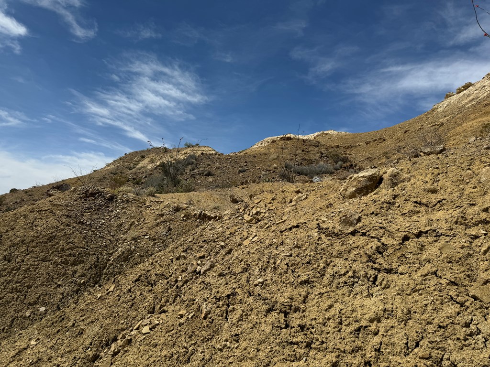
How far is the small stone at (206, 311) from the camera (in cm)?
363.7
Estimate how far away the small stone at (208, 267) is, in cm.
451.2
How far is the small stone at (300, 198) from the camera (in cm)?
539.5
